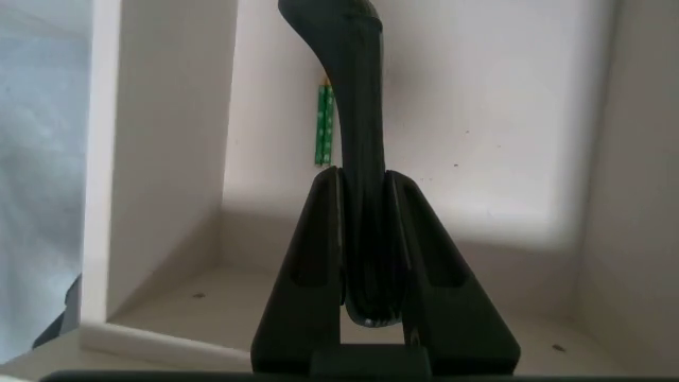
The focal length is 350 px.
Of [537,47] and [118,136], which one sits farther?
[537,47]

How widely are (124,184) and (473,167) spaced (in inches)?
11.49

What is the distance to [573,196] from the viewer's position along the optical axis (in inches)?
12.36

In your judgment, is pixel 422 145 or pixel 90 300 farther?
pixel 422 145

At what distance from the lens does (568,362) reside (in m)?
0.24

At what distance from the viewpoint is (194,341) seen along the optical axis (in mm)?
216

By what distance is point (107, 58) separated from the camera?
8.00 inches

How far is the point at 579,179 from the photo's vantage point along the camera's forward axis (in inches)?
12.18

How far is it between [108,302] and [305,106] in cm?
22.9

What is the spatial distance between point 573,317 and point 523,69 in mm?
230

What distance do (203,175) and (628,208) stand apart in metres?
0.34

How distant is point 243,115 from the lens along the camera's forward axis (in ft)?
1.14

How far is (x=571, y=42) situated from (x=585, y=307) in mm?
236

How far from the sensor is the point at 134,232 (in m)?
0.23

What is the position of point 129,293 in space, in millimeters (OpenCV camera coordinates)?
(-142, 69, 234)

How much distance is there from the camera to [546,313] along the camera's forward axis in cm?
32.1

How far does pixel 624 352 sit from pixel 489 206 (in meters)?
0.15

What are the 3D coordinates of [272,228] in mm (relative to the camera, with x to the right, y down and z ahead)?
(-68, 37, 353)

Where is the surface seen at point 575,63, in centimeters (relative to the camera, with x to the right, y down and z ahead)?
(21.6, -11.9, 31.4)

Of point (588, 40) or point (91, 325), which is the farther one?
point (588, 40)

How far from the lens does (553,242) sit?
1.069 feet
